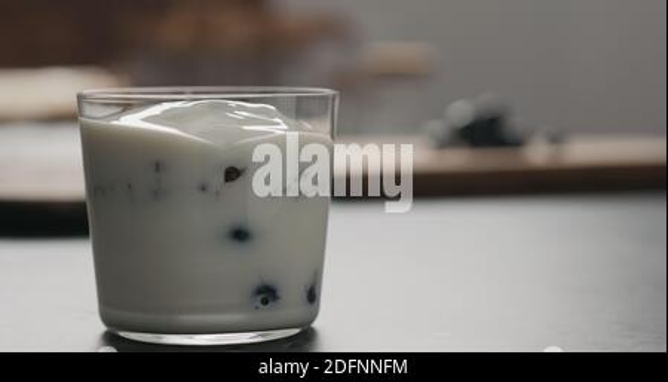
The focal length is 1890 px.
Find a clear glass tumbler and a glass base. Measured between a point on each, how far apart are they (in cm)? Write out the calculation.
Clear glass tumbler: at (205, 210), depth ≈ 57.8 cm
Glass base: at (210, 338), depth ≈ 57.9 cm
Gap across the image ≈ 3.9 cm
Depth gap = 57.9 − 57.8 = 0.1 cm
Straight-line distance = √(gap across the image² + depth gap²) = √(3.9² + 0.1²) = 3.9 cm
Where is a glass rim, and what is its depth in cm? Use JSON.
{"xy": [202, 92], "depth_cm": 63.2}
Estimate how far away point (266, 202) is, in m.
0.585
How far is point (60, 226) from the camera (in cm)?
91.0
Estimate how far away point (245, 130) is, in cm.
57.8
